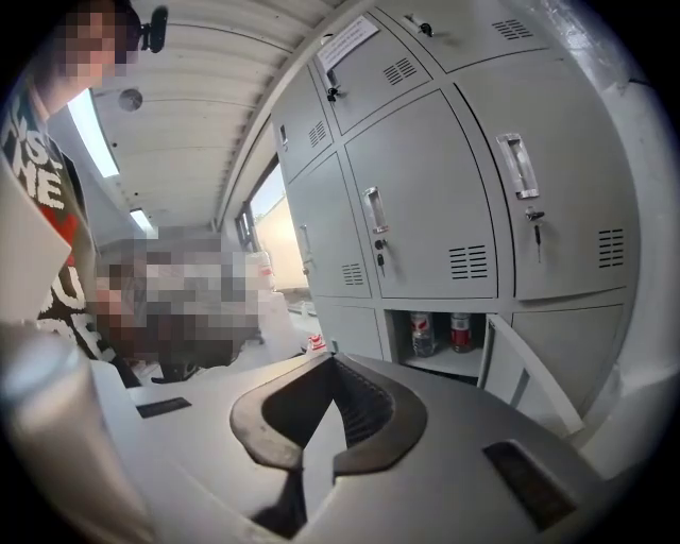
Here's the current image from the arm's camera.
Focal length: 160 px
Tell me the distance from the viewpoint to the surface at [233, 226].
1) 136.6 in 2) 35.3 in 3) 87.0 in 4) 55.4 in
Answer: 1
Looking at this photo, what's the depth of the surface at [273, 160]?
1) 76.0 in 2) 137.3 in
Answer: 1
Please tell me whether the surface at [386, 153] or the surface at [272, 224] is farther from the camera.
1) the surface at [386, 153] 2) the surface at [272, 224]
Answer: 2
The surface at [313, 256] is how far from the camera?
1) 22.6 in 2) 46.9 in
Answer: 1
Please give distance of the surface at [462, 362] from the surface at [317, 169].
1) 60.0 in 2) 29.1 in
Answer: 2
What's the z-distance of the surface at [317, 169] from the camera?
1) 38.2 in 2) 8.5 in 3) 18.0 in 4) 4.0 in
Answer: 3
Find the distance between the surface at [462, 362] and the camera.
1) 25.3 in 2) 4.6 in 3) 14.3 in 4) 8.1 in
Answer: 3
